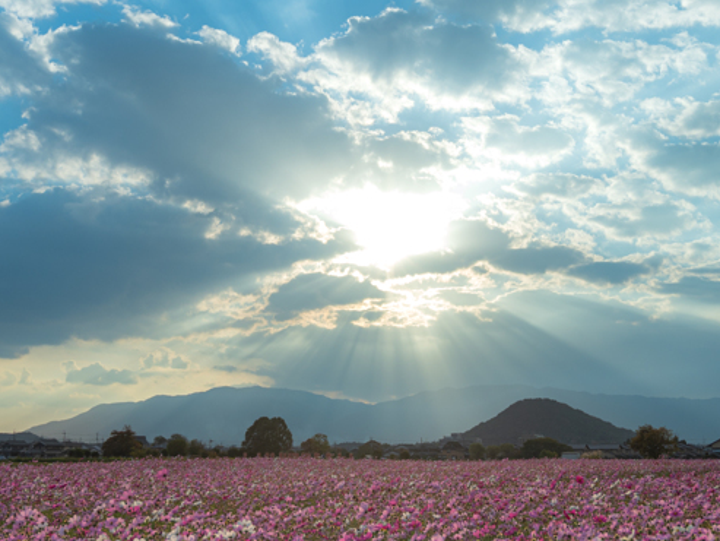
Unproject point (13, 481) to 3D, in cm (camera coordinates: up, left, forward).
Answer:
(-570, 920, 1925)

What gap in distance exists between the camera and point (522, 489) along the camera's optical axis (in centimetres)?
1529

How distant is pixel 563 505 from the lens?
12798mm

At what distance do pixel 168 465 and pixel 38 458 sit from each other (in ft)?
77.2

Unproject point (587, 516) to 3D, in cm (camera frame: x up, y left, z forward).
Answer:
(-386, -358, 1073)

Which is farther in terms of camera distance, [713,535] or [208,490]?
[208,490]

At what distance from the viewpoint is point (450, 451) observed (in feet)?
187

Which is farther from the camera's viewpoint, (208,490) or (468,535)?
(208,490)

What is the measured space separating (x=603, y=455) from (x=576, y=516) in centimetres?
4449

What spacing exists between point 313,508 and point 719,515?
710 cm

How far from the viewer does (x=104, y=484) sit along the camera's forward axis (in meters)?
18.4

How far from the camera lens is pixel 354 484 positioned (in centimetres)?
1773

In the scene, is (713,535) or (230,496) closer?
(713,535)

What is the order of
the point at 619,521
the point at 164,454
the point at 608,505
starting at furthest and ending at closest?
1. the point at 164,454
2. the point at 608,505
3. the point at 619,521

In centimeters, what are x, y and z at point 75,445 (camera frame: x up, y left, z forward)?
(-1499, 2398, 6073)

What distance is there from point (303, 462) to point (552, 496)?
17.0 m

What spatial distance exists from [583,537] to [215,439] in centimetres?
5375

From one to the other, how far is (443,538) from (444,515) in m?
2.38

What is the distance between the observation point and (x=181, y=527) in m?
10.3

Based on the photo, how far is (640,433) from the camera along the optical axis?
4440cm

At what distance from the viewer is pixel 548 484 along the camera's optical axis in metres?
16.7

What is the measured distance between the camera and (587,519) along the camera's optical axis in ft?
33.7

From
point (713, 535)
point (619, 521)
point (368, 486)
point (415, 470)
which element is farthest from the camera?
point (415, 470)
